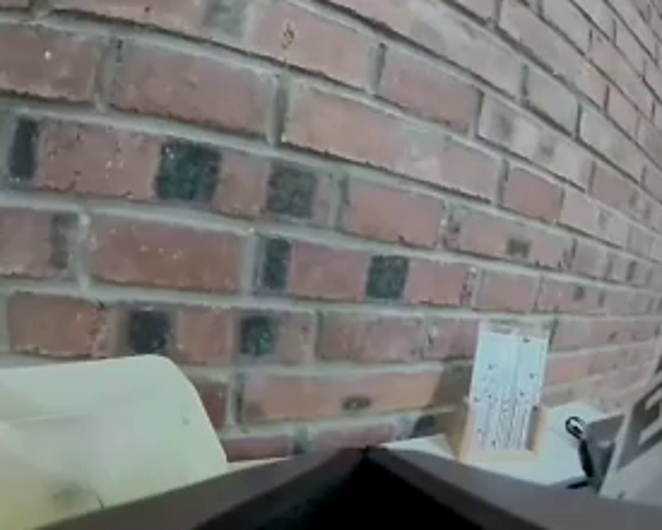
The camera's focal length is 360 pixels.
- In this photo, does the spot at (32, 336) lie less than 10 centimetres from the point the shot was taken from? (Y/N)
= N.
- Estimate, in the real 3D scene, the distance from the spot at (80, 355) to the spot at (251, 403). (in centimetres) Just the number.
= 14.1
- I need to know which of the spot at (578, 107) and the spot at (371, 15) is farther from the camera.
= spot at (578, 107)
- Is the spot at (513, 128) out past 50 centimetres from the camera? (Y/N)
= N.
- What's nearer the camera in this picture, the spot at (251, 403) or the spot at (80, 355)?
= spot at (80, 355)
